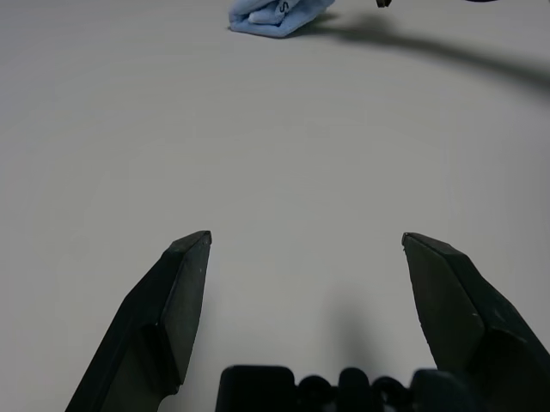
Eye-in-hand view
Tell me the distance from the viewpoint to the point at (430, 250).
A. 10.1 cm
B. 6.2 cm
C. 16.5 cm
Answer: A. 10.1 cm
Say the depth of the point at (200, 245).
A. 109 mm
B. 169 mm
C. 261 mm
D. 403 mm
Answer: A. 109 mm
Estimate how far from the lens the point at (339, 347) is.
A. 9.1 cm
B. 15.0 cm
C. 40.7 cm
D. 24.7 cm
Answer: B. 15.0 cm
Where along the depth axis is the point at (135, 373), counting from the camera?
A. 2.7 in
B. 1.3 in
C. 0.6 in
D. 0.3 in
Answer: A. 2.7 in
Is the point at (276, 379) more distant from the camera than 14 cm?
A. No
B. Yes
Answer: A. No
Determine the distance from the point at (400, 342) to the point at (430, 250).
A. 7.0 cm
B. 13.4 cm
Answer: A. 7.0 cm
